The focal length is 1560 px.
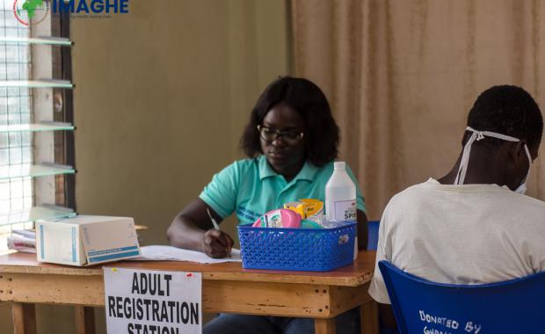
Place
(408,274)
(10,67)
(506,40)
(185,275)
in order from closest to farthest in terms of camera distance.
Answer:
(408,274), (185,275), (10,67), (506,40)

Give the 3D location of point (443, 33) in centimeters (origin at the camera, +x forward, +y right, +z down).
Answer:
(809, 89, -69)

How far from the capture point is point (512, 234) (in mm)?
4055

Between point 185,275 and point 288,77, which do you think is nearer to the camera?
point 185,275

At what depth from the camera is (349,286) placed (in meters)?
4.80

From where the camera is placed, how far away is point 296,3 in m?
8.90

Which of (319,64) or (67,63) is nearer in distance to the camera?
(67,63)

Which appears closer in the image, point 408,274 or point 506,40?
point 408,274

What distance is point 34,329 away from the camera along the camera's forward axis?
5.92 meters

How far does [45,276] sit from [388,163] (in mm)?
3315

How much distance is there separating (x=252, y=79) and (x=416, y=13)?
51.6 inches

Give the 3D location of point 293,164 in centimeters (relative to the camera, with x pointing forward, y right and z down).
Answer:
(649, 9, -1)

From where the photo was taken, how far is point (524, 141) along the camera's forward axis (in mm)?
4340

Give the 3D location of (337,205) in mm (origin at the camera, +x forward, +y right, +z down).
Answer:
(5164, 217, 127)

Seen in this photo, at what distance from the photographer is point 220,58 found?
880cm

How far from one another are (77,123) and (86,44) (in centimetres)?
37

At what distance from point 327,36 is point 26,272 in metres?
3.68

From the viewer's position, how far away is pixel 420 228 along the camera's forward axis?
4281 millimetres

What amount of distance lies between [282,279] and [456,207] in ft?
2.64

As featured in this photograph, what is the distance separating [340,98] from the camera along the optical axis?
8.73 metres

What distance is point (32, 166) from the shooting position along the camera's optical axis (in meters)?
6.48

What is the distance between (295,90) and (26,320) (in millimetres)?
1519

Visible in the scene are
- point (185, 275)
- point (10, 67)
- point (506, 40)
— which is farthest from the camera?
point (506, 40)
